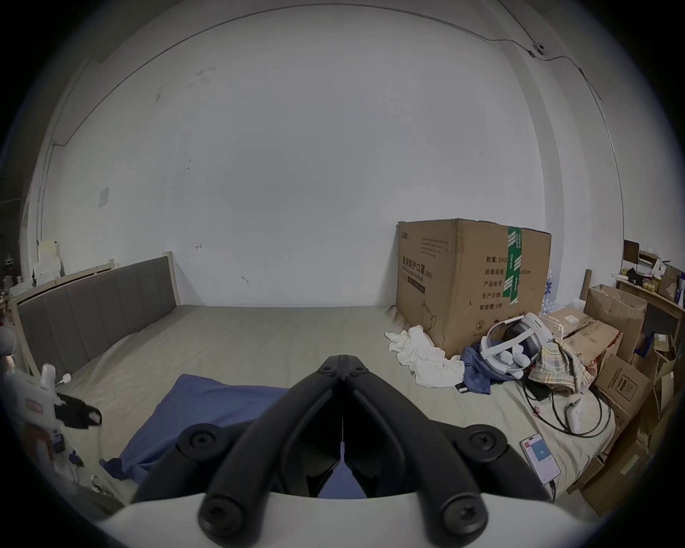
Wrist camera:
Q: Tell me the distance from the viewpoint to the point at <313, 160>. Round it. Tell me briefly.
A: I'd estimate 40 in.
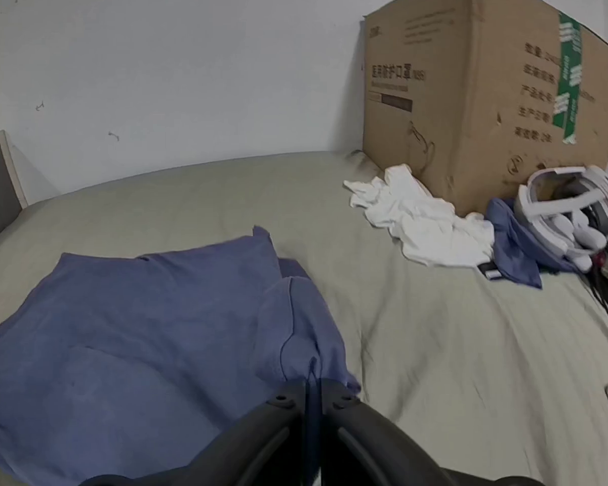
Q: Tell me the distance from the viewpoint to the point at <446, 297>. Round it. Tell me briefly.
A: I'd estimate 14 in.
